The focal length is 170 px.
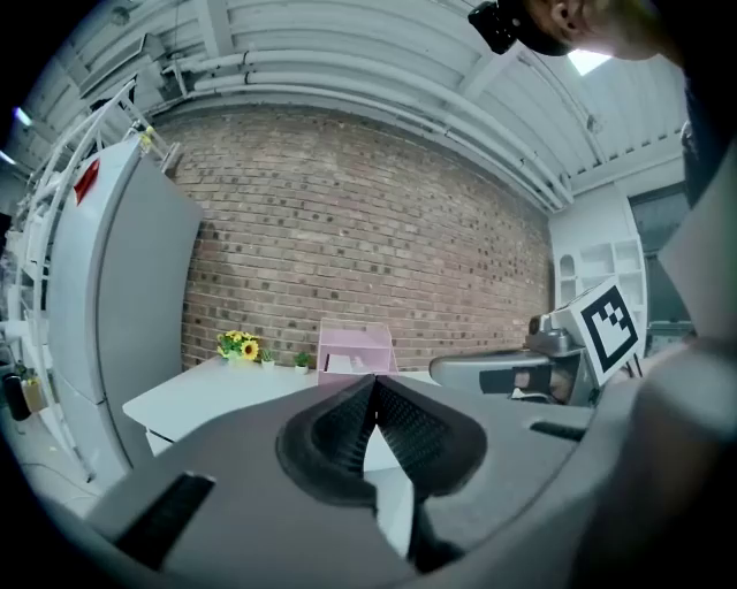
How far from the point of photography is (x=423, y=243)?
1041mm

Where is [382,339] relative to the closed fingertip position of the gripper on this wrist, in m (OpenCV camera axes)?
(0.036, 0.114, 0.484)

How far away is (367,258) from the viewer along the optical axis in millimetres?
942

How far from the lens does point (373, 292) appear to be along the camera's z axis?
3.090ft

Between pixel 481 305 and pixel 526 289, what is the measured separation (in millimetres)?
730

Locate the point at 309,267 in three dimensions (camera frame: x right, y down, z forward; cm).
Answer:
(-31.3, -12.7, 85.7)

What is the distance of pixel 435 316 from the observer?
104.1 cm

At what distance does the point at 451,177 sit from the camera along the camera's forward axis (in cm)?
115.7

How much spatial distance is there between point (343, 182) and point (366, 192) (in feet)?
0.494

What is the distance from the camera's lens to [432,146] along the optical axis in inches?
44.68

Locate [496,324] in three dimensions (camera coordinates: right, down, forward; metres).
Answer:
(1.012, 0.263, 1.200)

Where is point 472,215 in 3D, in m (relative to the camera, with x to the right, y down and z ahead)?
(0.803, -0.602, 1.185)

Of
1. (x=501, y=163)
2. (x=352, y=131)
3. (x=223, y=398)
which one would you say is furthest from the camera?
(x=501, y=163)

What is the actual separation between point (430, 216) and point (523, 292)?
1194 mm

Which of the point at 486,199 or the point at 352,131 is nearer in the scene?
the point at 352,131

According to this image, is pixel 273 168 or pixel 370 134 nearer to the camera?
pixel 273 168

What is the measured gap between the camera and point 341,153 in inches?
36.53

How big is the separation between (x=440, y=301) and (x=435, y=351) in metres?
0.317

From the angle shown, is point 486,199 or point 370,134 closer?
point 370,134

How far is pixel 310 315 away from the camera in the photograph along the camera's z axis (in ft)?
2.779

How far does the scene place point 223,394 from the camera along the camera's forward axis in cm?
43.1

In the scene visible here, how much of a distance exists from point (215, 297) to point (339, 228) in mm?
748

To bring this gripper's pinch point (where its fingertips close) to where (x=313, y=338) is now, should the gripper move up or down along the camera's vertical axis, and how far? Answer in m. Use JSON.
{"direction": "down", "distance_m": 0.185}

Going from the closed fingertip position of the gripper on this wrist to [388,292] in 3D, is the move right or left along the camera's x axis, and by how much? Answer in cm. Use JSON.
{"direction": "right", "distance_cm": 9.4}

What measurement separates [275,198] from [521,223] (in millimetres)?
2173

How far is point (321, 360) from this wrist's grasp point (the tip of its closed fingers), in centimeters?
45.2

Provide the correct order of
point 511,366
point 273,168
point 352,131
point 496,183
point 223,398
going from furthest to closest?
1. point 496,183
2. point 352,131
3. point 273,168
4. point 223,398
5. point 511,366
